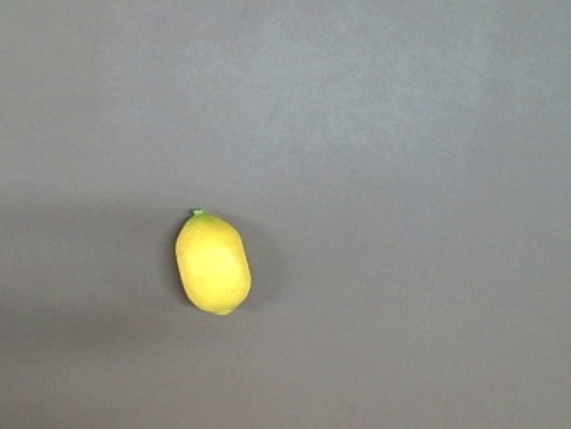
What's the depth of the point at (20, 183) in this frame? No need to be exact. -> About 56 centimetres.
Judging from the image, how far is the point at (20, 183) from the point at (194, 47)? No need to be exact. -> About 20 centimetres.
Does the point at (159, 269) sit beyond the 95 centimetres mark from the camera? Write 1 for yes and 0 for no. -> 0
how far between the point at (537, 55) and the point at (419, 327)
No need to be exact. -> About 26 centimetres.
What depth would a depth sensor at the camera report for the point at (537, 55)? No need to be exact. -> About 59 centimetres.
Checking: how far is the point at (419, 327) from my camera right now? No need to be exact. -> About 61 centimetres.
